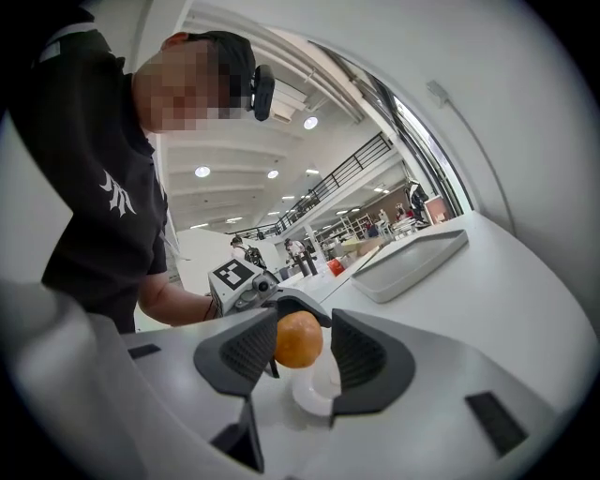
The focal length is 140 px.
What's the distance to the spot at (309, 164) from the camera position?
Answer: 557.0 cm from the camera.
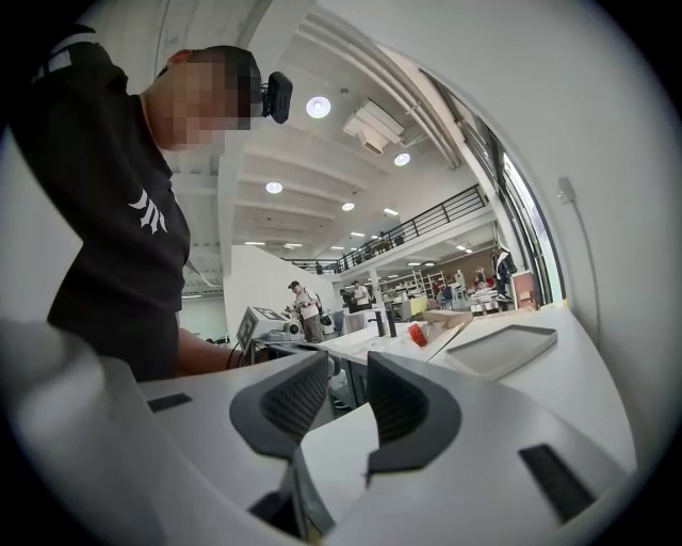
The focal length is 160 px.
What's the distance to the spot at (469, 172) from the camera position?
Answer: 391.4 cm from the camera.
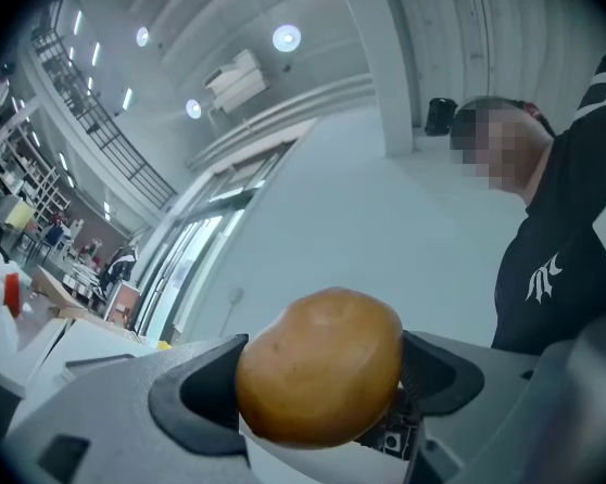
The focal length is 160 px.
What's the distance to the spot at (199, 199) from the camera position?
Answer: 399.9 cm from the camera.
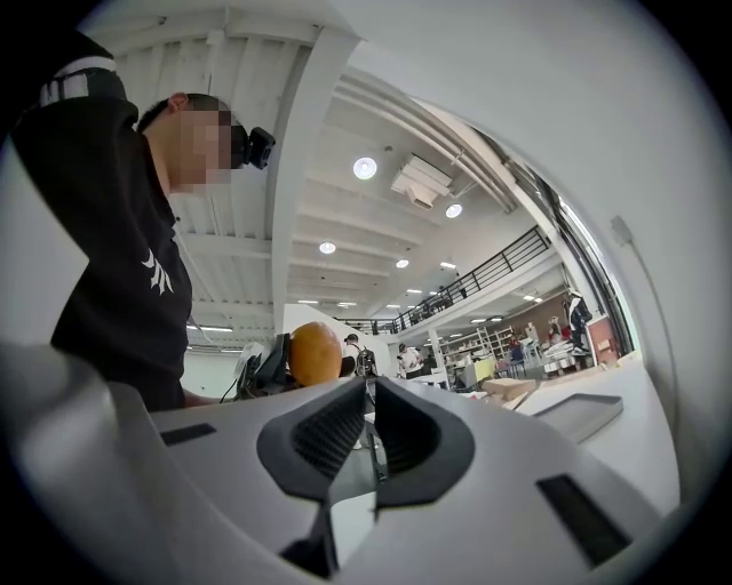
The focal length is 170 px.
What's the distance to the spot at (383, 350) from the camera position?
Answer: 627.1 cm from the camera.
